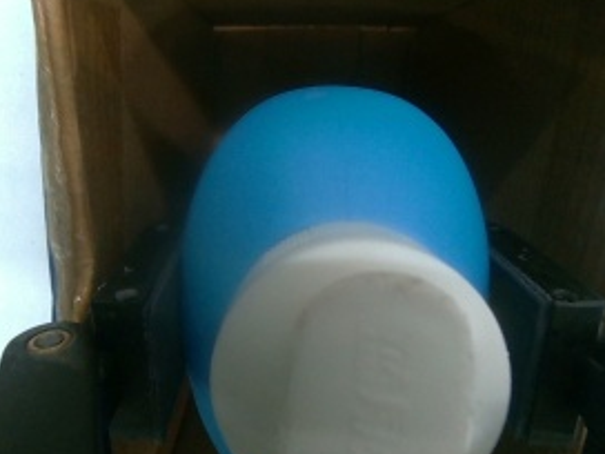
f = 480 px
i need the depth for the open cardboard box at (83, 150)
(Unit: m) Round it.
roughly 0.06 m
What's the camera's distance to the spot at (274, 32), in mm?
roughly 219 mm
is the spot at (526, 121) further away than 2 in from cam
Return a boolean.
true
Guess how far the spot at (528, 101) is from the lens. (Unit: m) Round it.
roughly 0.10 m
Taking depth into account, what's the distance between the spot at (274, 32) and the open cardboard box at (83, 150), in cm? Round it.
roughly 18 cm
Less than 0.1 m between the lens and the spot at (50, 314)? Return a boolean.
false
